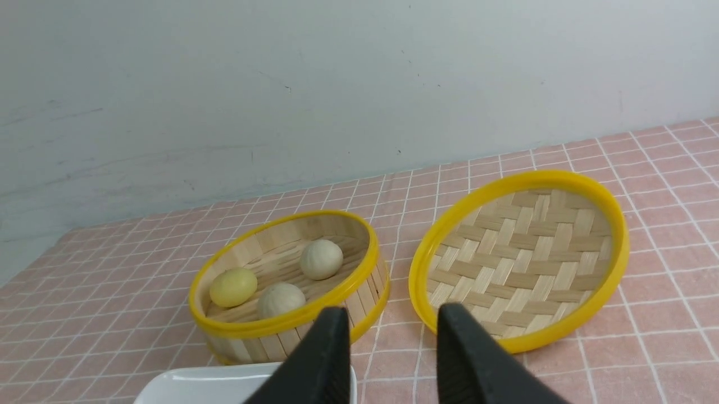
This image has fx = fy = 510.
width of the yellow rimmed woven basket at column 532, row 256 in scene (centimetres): 22.1
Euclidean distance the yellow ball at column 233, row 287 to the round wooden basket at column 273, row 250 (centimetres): 11.7
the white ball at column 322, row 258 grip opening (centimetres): 4.7
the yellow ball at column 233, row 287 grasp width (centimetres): 5.6
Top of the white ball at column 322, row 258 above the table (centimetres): 6.6
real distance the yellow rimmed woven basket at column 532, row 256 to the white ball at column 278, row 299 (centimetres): 26.8
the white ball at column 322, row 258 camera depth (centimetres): 59.1
